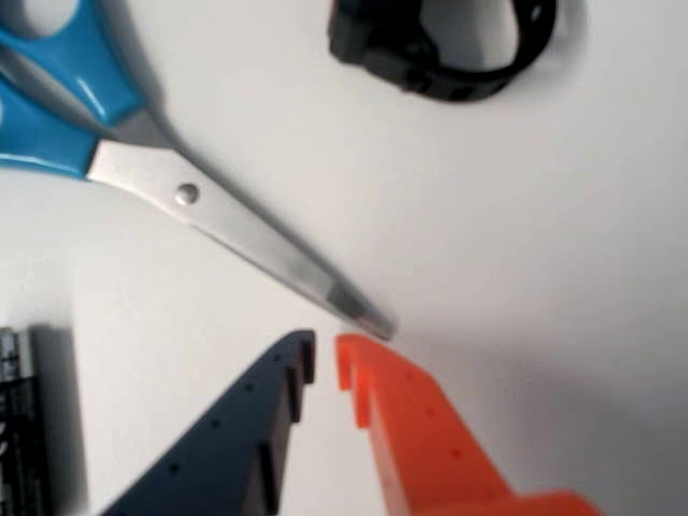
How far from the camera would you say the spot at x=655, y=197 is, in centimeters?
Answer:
15.3 centimeters.
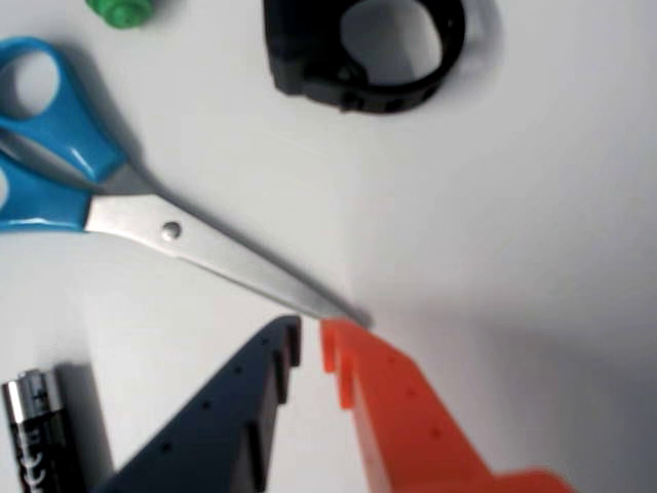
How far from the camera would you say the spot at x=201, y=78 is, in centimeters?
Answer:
17.3 centimeters.
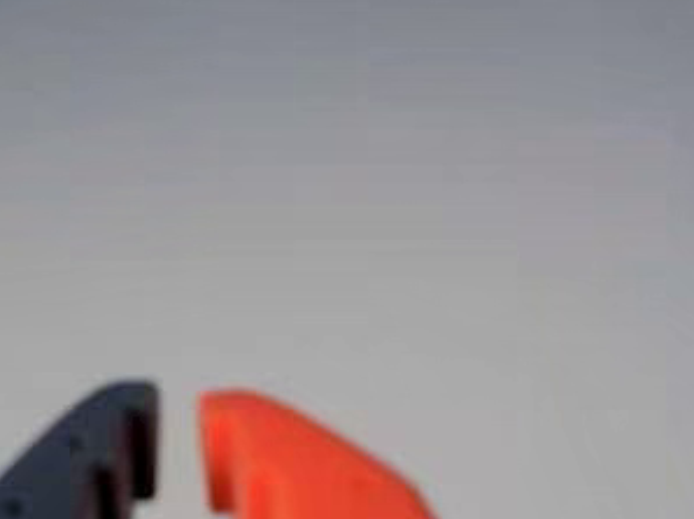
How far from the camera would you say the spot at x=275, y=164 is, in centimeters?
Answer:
50.0 centimeters.
